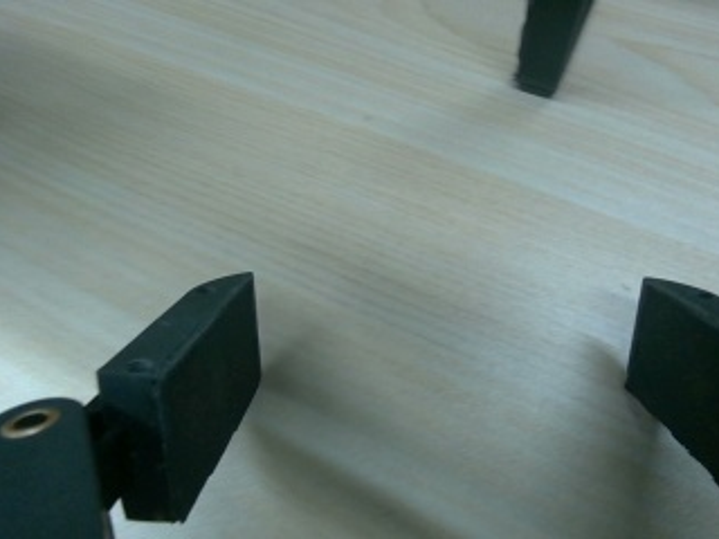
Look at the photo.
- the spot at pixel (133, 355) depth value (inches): 3
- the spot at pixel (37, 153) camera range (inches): 8
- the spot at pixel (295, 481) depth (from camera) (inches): 5
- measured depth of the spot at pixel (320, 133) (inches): 8
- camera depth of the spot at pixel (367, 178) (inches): 7
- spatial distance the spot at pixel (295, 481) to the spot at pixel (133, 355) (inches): 3
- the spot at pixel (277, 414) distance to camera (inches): 5
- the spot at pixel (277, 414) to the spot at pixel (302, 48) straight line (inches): 6
